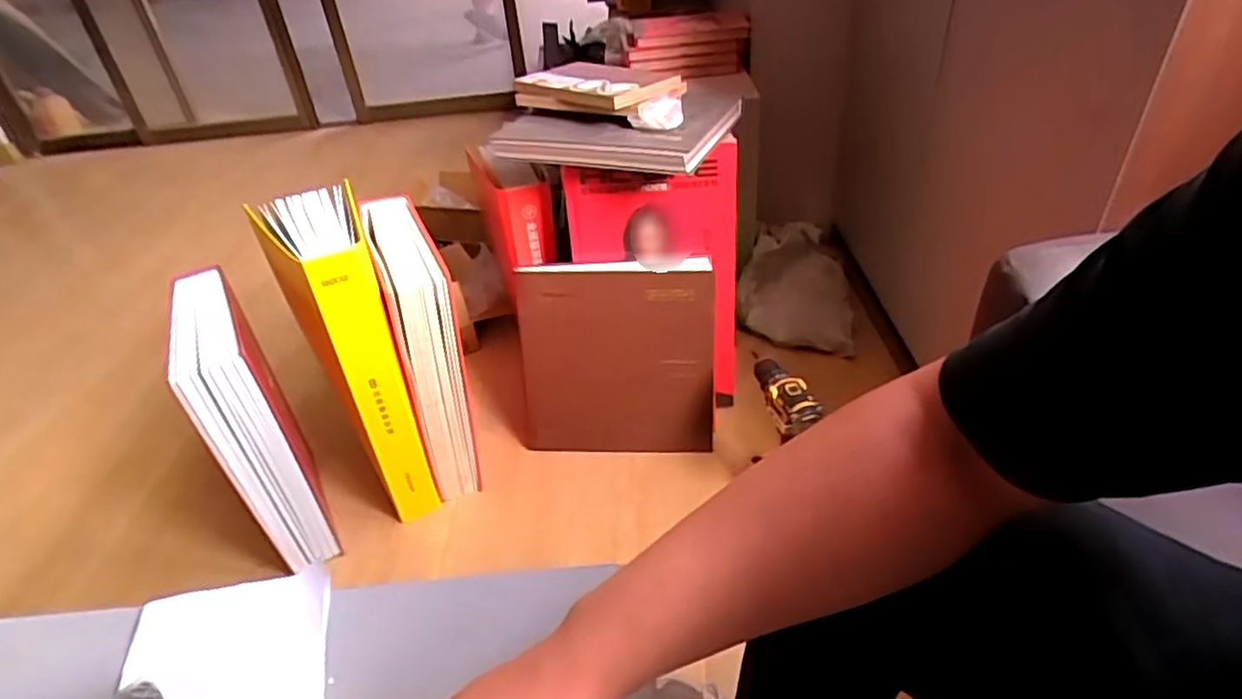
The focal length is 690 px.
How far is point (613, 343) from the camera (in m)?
1.188
